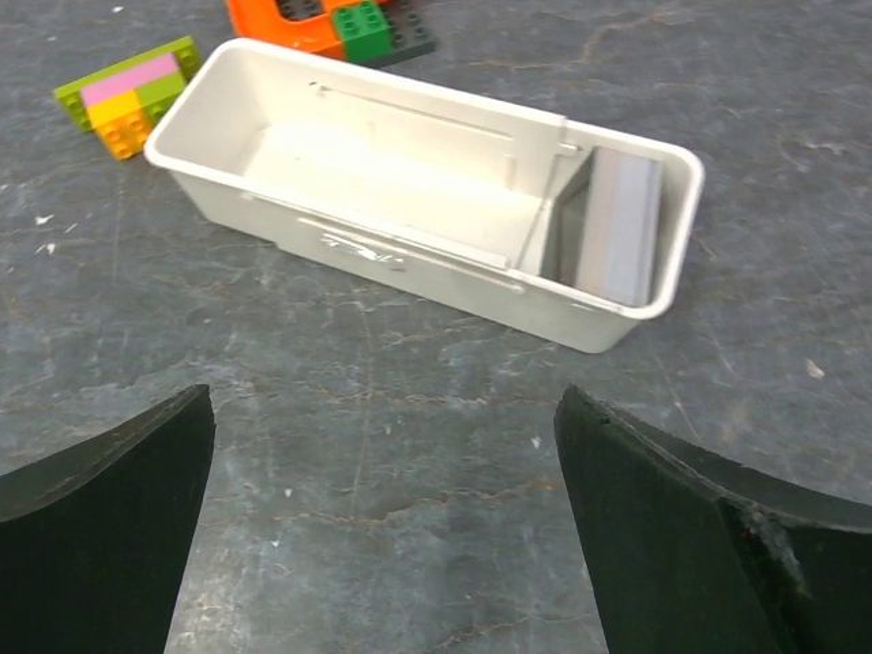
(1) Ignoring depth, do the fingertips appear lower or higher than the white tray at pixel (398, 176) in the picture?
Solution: lower
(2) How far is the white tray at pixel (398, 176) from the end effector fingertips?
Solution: about 9.3 inches
